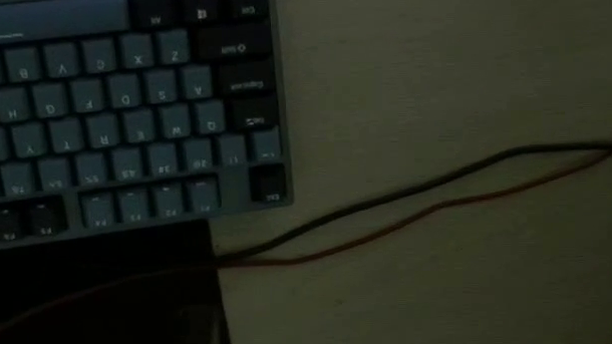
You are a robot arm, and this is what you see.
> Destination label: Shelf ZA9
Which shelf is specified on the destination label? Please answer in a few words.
Shelf ZA9
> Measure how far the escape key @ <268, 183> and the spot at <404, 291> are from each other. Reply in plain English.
14.0 cm
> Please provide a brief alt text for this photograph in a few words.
Upside-down keyboard beside thin cables
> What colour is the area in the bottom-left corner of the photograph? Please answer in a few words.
Black
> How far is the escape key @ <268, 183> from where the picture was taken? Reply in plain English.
41.8 cm from the camera.
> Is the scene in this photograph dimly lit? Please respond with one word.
Yes
